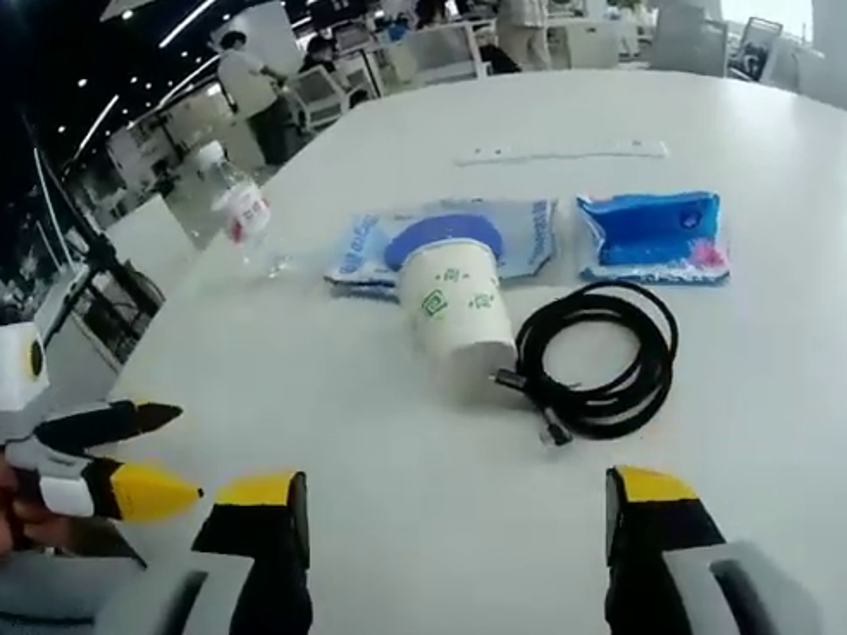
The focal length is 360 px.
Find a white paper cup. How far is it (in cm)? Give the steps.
Position in the image: (450, 288)
Opposite edges: (438, 241), (477, 395)
Size in the image = sqrt((477 - 438)^2 + (395 - 241)^2) = 159 px
Actual size: about 10.2 cm
Depth = focal length * actual size / size in the image = 360 * 10.2 / 159 = 23.1 cm
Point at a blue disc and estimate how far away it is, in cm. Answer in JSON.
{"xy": [441, 228], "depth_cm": 33.3}
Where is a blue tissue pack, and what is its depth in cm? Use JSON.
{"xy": [648, 240], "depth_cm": 26.1}
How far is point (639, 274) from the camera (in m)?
0.251
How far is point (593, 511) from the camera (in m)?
0.161
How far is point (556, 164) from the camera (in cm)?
40.4
